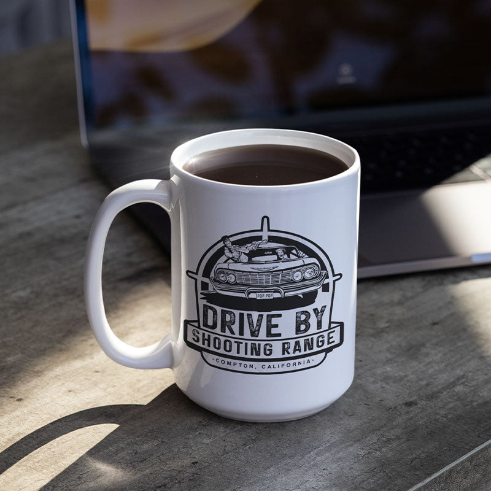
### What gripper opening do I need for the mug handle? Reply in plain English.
4.7 cm

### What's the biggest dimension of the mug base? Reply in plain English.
That's around 5.9 cm.

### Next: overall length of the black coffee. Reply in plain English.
7.6 cm end to end.

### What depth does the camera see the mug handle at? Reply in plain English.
About 50.5 cm from the camera.

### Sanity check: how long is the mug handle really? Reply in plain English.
I make the mug handle about 8.2 cm.

